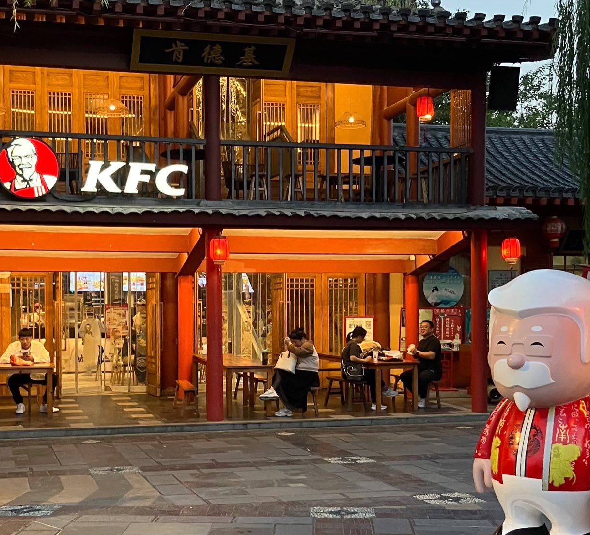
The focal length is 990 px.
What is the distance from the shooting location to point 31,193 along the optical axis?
1209cm

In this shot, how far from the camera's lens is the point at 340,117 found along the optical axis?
16922mm

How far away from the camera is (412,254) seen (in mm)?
15643

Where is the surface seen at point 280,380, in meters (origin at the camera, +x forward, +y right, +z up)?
(13.98, -0.20, -1.58)

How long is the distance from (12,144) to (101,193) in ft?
4.19

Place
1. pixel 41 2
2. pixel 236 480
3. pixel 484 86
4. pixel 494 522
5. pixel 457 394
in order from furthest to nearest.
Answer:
pixel 457 394 > pixel 484 86 > pixel 41 2 > pixel 236 480 > pixel 494 522

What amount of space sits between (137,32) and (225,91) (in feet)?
13.8

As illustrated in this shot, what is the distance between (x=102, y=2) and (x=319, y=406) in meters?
7.45

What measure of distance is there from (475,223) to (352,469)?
16.0ft

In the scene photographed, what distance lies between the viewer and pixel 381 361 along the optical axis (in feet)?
46.8

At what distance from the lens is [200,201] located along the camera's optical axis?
12.9 meters

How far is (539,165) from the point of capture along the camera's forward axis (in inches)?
758

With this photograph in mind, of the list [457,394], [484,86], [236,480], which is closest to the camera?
[236,480]

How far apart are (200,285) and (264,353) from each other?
179 centimetres

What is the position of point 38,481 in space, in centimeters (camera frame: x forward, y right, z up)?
(952, -245, -205)

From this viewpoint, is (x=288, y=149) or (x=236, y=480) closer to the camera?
(x=236, y=480)

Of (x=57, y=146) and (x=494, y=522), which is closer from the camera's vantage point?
(x=494, y=522)

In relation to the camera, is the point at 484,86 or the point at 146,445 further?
the point at 484,86

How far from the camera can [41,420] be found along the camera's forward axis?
43.8 ft

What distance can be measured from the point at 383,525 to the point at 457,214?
265 inches

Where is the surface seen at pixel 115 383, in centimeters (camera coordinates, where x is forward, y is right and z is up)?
(1781, -323, -208)

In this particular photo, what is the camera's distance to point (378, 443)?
12.0 m

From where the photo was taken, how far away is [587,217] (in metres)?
12.0
